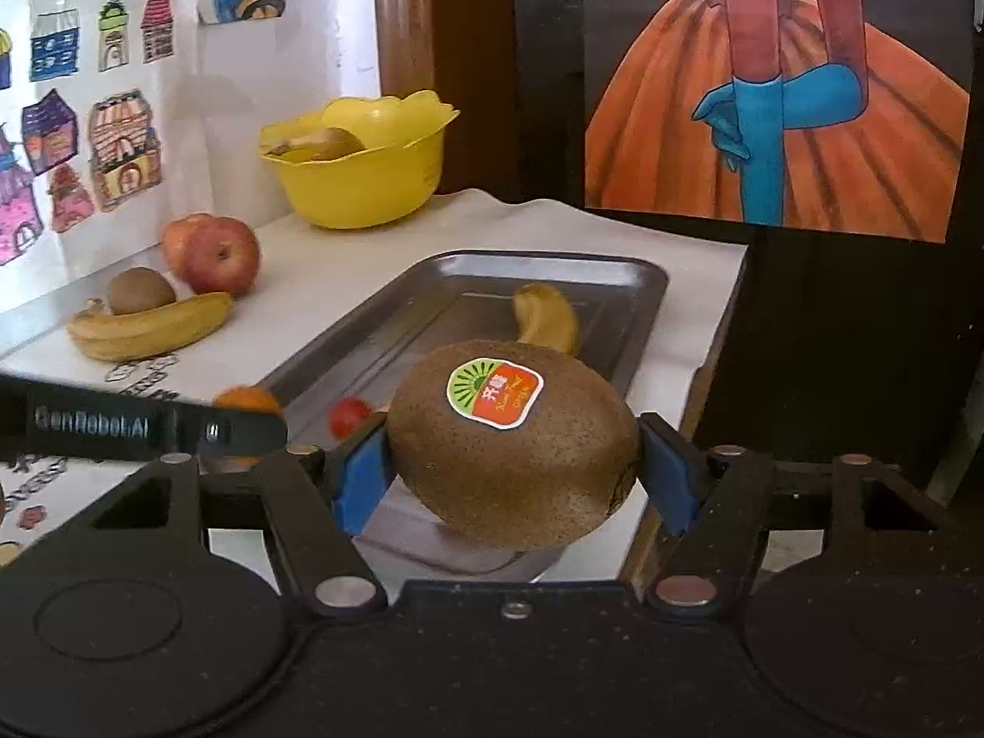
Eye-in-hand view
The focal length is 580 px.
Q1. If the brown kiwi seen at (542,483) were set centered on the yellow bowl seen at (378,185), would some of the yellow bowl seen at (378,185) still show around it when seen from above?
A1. Yes

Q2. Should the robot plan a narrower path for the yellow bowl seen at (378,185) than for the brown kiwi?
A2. No

